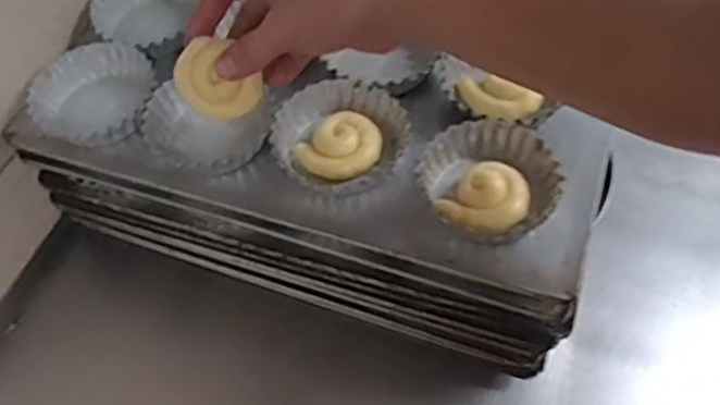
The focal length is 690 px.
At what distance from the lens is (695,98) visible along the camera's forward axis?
1.079 ft

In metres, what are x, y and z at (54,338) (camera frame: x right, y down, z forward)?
(-0.278, 0.123, 0.627)

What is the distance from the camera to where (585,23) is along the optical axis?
341mm

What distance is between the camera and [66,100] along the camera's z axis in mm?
580

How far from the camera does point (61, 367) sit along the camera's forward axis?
62.0cm

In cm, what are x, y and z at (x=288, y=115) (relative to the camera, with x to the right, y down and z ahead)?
(-5.5, -6.7, 53.1)

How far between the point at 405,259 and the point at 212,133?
0.190 m

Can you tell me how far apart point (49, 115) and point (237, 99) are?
190 millimetres

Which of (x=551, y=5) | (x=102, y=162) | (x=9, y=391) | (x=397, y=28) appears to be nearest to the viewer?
(x=551, y=5)

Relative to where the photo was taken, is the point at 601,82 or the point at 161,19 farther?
the point at 161,19

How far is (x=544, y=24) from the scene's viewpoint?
35.4 centimetres

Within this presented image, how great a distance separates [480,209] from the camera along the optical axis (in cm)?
47.0

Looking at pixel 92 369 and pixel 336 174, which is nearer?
pixel 336 174

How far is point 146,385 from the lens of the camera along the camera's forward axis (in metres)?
0.629

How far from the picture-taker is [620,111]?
1.185 feet

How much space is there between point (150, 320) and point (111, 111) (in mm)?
202

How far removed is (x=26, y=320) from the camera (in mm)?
626

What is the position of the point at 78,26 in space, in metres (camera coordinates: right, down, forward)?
(-0.248, -0.155, 0.609)

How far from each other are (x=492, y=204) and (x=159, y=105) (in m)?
0.269

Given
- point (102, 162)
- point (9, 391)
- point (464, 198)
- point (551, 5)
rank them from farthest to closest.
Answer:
point (9, 391)
point (102, 162)
point (464, 198)
point (551, 5)

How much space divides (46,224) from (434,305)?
1.190ft

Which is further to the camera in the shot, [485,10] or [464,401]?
[464,401]

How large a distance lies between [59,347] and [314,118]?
32.0 cm
